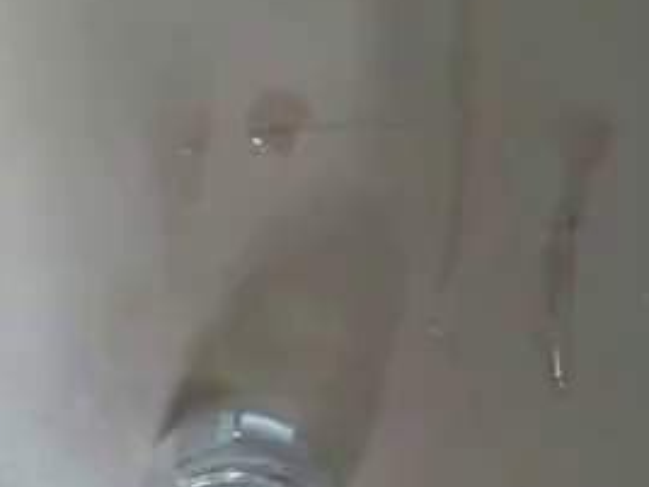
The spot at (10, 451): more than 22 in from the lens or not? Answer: nope
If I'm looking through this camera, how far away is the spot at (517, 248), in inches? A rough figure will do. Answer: 10 in
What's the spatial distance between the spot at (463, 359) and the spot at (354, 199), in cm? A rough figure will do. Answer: 5 cm
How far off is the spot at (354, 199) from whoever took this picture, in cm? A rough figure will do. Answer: 24 cm
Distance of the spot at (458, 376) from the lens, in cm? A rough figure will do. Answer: 25 cm
